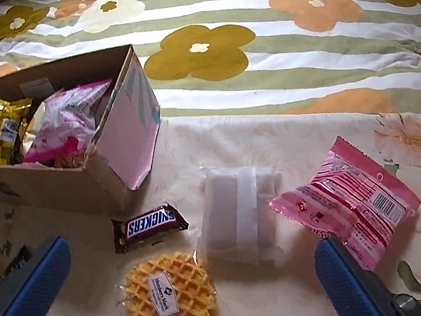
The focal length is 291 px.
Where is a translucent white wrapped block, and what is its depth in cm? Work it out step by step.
Position in the image: (240, 213)
Edges: (239, 167), (242, 262)
Size in the image = sqrt((242 - 239)^2 + (262 - 167)^2) = 95 px
Real size ≈ 9.1 cm
Depth = focal length * real size / size in the image = 291 * 9.1 / 95 = 27.9 cm
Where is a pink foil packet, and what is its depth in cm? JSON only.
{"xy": [346, 201], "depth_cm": 21.0}
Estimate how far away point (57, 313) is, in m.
0.269
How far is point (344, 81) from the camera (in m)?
0.567
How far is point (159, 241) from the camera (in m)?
0.292
